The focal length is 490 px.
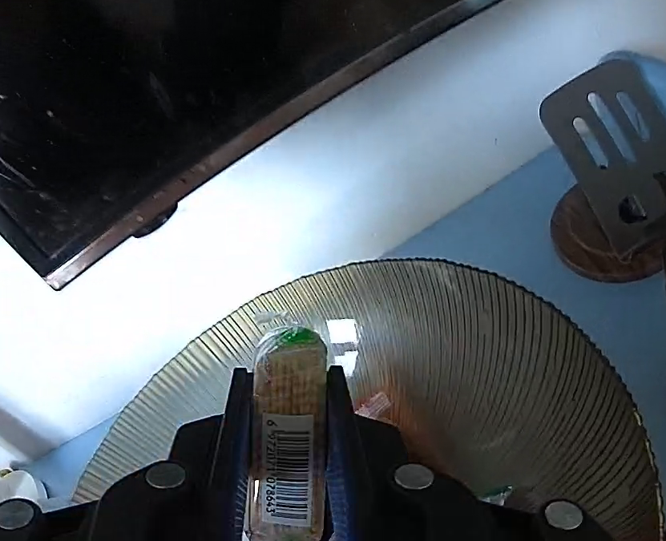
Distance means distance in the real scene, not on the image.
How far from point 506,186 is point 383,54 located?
0.19 m

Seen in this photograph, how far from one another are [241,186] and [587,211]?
0.720 feet

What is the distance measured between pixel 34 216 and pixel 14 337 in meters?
0.21

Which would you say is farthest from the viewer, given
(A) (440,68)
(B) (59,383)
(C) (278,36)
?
(B) (59,383)

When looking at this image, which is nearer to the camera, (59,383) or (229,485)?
(229,485)

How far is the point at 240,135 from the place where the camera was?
0.625 ft

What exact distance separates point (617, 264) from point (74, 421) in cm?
45.0

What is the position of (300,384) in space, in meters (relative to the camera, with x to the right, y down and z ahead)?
(-0.007, 0.025, 0.108)

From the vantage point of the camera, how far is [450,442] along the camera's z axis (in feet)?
0.64

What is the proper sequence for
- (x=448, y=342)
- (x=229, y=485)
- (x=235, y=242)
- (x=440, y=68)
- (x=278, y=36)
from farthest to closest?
(x=235, y=242) > (x=440, y=68) > (x=448, y=342) > (x=278, y=36) > (x=229, y=485)

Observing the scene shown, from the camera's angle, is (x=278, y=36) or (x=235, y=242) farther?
(x=235, y=242)

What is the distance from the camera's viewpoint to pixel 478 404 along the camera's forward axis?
7.42 inches

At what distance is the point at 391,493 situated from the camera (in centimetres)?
7.5

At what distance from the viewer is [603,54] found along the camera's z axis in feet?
0.99

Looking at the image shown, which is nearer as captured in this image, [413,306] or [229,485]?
[229,485]

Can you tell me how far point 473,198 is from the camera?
1.146ft

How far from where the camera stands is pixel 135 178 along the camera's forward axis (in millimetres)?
191

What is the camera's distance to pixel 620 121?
22.7 cm

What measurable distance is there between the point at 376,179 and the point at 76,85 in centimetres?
20.7

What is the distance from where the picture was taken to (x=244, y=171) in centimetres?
30.7

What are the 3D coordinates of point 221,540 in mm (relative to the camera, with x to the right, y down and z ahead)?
(-16, 42, 67)

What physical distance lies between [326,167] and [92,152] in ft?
0.54

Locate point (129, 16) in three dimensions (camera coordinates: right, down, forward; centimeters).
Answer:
(-7.5, -9.7, 15.8)
